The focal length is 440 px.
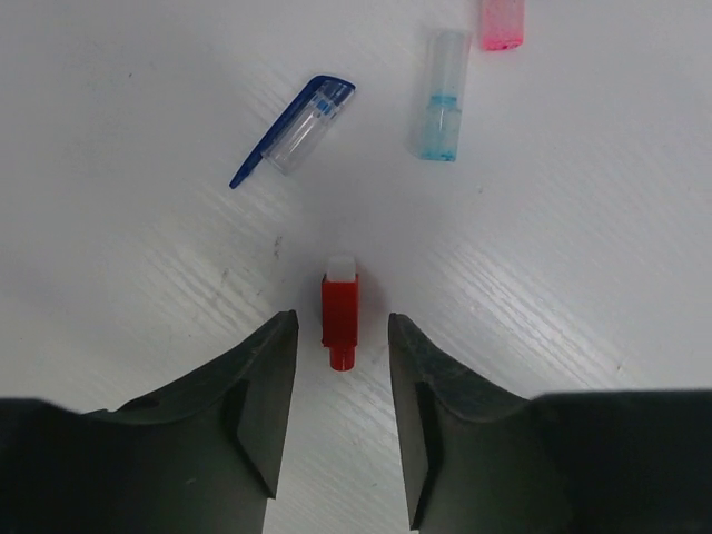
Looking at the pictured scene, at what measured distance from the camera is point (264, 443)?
0.10 meters

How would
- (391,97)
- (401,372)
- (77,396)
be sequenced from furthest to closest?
(77,396) → (391,97) → (401,372)

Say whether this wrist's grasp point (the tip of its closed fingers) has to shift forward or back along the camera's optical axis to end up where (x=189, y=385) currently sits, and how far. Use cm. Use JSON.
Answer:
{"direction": "back", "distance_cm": 6.5}

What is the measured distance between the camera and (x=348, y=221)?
15.1cm

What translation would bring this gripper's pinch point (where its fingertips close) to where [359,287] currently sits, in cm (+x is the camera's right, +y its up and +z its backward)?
(0.6, 1.1, -0.7)

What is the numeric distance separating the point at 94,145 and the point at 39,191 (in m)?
0.03

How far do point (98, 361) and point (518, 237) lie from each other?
0.526 ft

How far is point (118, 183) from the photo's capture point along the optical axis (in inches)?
5.74

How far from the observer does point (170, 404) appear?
0.239 ft

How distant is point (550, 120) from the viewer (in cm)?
14.5

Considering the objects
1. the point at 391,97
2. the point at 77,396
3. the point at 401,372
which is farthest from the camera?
the point at 77,396

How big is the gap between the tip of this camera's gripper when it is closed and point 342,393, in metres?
0.03

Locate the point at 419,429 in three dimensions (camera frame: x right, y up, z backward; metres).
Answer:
(0.010, -0.026, -0.072)

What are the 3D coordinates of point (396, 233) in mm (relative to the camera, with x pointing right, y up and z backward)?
(13, 14, -152)

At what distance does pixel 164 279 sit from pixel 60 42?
8.1 centimetres

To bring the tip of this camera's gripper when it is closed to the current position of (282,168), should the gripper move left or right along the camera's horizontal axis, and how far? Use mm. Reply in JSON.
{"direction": "left", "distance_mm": 20}

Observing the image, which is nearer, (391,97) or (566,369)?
(391,97)

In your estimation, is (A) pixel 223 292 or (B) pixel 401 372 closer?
(B) pixel 401 372

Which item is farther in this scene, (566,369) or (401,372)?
(566,369)

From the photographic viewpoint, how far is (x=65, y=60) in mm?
136

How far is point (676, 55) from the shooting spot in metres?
0.14

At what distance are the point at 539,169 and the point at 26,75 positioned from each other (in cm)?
17.0

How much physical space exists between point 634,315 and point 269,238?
13.8 cm

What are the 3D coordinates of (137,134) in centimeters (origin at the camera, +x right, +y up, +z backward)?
(-7.3, 4.6, -14.2)

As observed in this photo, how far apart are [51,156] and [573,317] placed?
0.19 m

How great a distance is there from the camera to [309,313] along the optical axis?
0.16 meters

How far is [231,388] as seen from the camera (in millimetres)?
82
